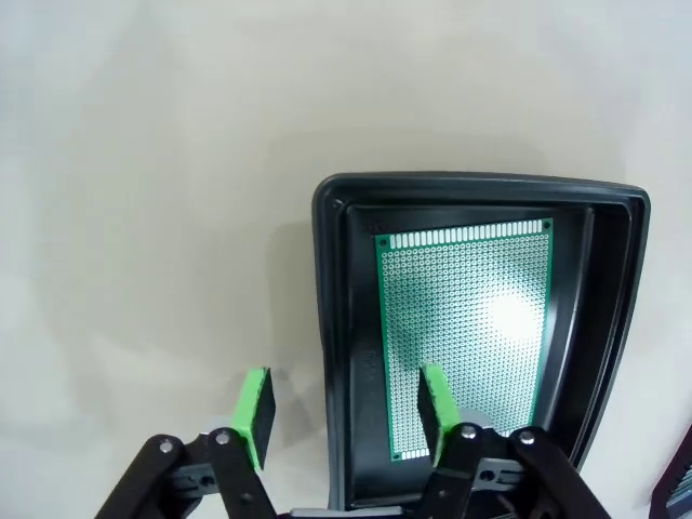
Q1. Report the depth value at the surface at (301, 127). No need to be exact.
A1. 14 centimetres

Q2. Give me the depth of the surface at (301, 492). No need to be exact.
A2. 19 centimetres

Q3. From where the camera stands, is the surface at (488, 218) or the surface at (508, 389) closer?
A3. the surface at (488, 218)

Q4. i need the depth for the surface at (164, 305)
No need to be exact.
A4. 16 centimetres

